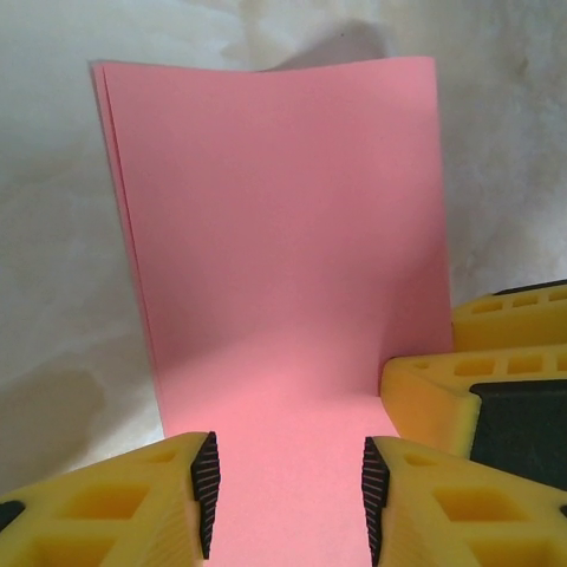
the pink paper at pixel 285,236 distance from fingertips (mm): 57
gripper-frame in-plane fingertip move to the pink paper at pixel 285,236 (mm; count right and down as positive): -2, -29
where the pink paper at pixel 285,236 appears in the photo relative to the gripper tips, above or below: above
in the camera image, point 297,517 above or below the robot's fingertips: below
